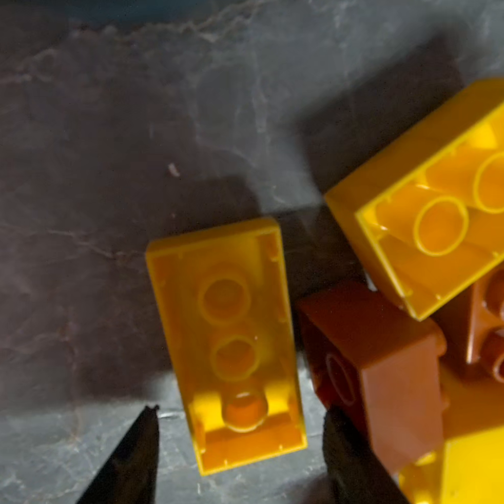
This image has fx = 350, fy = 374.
Please report the up or down distance, in the wrist camera image, between the gripper's pointing line and the brown brick at <376, 350>. Answer in a sentence. -> The brown brick at <376, 350> is 1.2 inches up.
Which way should the end effector shift to line up with the brown brick at <376, 350>, left or right? Tell me briefly. -> Right.
My fingers vs the upturned yellow plastic lego brick at <228, 340>: how far apart, left to right? Tell me briefly. -> Probably 0.1 inches to the left.
